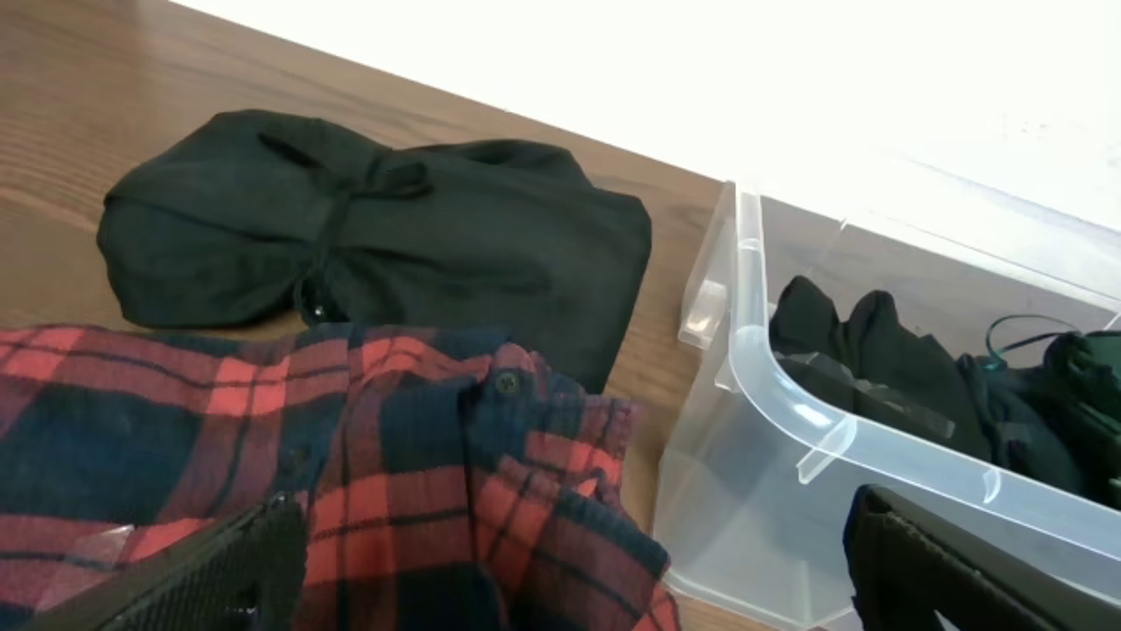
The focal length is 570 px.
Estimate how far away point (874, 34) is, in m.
0.481
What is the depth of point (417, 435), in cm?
17.6
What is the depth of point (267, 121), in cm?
35.9
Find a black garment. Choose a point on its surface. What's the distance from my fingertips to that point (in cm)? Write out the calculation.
Where the fingertips would meet: at (558, 518), depth ≈ 9.5 cm
Black garment: at (282, 216), depth ≈ 29.9 cm
Forward = object depth - fingertip depth = 29.9 - 9.5 = 20.4 cm
Right of the fingertips ≈ -14.7 cm
Down from the fingertips ≈ -8.7 cm
Distance = √(forward² + right² + down²) = √(20.4² + (-14.7)² + (-8.7)²) = 26.6 cm
